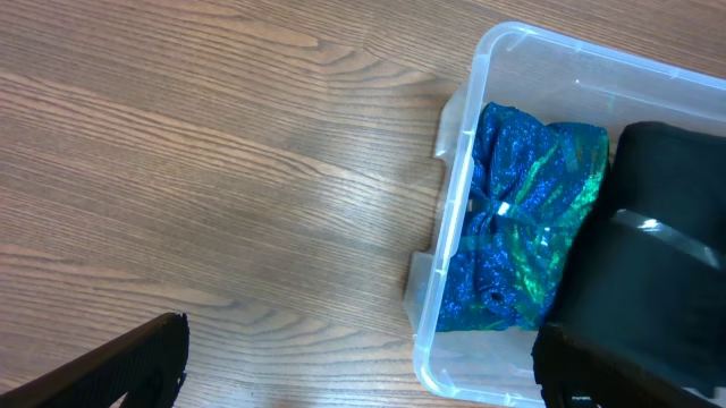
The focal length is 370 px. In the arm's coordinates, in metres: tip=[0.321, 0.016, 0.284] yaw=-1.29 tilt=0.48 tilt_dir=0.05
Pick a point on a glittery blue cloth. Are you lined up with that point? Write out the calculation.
Glittery blue cloth: at (540, 162)
Spot straight below the gripper: (330, 240)
Error right in the picture ≈ 0.185 m
Error up in the picture ≈ 0.077 m
Picture right, in the arm's axes = (cos(yaw), sin(yaw)) = (cos(-1.29), sin(-1.29)) = (0.277, -0.961)
Picture up, in the arm's axes = (-sin(yaw), cos(yaw)) = (0.961, 0.277)
Move = error right × picture right + error up × picture up = 0.185 × (0.277, -0.961) + 0.077 × (0.961, 0.277) = (0.125, -0.156) m
New position = tip + move = (0.321, 0.016) + (0.125, -0.156) = (0.446, -0.140) m
Distance to move = √(0.125² + (-0.156)²) = 0.200 m
Lined up (within 0.02 m)? 0.200 ≥ 0.02, so no
